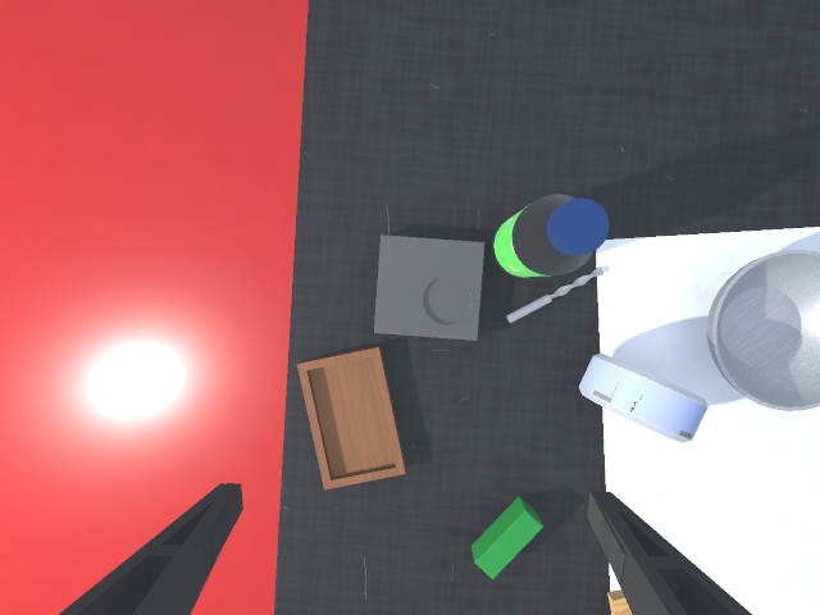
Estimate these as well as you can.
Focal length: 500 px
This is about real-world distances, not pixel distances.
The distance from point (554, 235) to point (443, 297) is 14.8 cm.
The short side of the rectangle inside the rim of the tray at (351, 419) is 5.5 cm.
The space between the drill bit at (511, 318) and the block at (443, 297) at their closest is 2.5 cm.
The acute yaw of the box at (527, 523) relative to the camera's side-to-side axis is 47 deg.
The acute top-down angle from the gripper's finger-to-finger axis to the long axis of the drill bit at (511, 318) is 29 deg.
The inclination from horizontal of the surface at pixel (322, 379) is 0 deg.
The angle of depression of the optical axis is 87 deg.
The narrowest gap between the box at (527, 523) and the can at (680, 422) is 10.4 cm.
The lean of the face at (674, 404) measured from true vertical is 87 deg.
